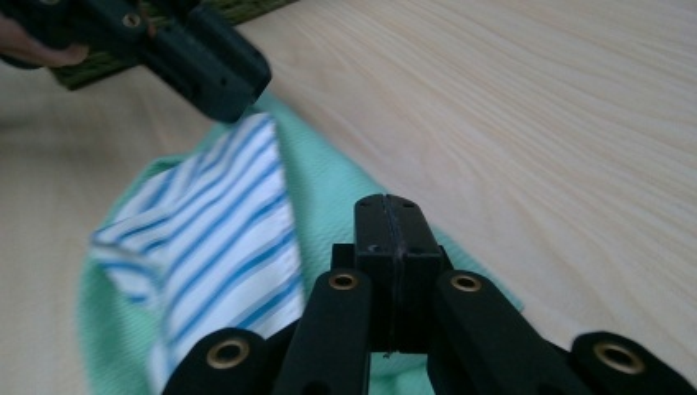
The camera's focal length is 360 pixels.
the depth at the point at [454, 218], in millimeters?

168 millimeters

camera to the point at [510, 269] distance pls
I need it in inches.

5.9 inches

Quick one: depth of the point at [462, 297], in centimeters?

6.5 centimeters

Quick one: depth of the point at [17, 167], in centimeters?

22.4 centimeters

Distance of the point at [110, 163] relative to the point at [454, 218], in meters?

0.202 meters

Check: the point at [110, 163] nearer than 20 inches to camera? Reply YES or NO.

YES

